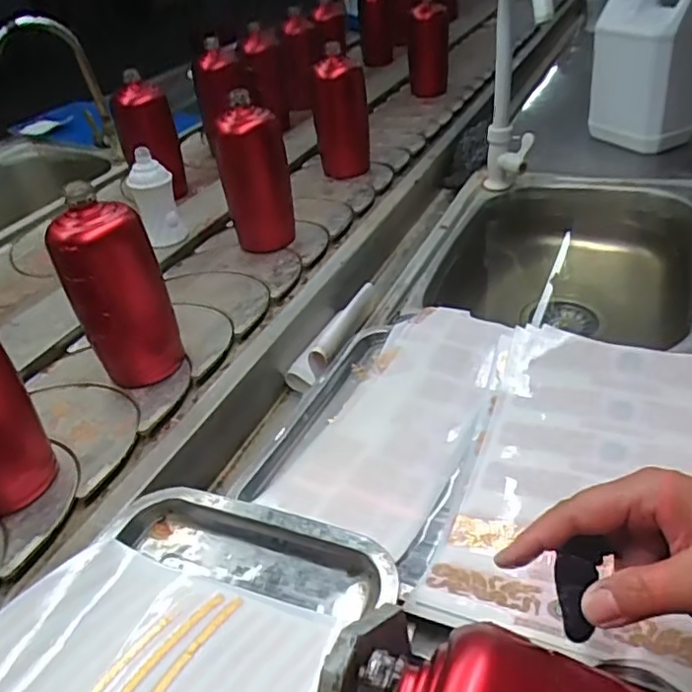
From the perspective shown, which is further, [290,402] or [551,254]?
[551,254]

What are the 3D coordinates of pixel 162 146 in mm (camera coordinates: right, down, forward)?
(-295, -320, 993)

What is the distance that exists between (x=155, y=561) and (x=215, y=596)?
5.7 centimetres

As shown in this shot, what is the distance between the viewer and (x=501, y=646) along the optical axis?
256mm

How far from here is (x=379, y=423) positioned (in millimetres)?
547

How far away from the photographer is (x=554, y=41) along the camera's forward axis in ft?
5.183

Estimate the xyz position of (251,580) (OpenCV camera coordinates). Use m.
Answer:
(-0.059, 0.146, 0.386)

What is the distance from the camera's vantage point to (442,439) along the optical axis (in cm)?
52.3

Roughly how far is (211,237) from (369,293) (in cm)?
29.1

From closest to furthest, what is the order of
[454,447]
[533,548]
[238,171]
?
[533,548] < [454,447] < [238,171]

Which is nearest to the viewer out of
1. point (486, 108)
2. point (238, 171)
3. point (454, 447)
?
point (454, 447)

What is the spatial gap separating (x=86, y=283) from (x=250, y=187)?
0.285 m

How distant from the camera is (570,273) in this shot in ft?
2.878

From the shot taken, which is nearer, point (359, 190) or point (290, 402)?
point (290, 402)

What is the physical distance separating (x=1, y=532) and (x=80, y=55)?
1.013 metres

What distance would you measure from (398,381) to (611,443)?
19.3 cm

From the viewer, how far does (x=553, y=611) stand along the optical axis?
37.5 cm

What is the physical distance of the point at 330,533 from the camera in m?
0.387

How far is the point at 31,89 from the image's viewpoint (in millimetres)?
1497

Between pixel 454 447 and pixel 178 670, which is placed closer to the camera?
pixel 178 670

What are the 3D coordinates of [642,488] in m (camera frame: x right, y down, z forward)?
(0.143, 0.069, 0.299)

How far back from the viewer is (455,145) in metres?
1.087

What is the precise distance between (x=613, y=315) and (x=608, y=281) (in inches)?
1.96
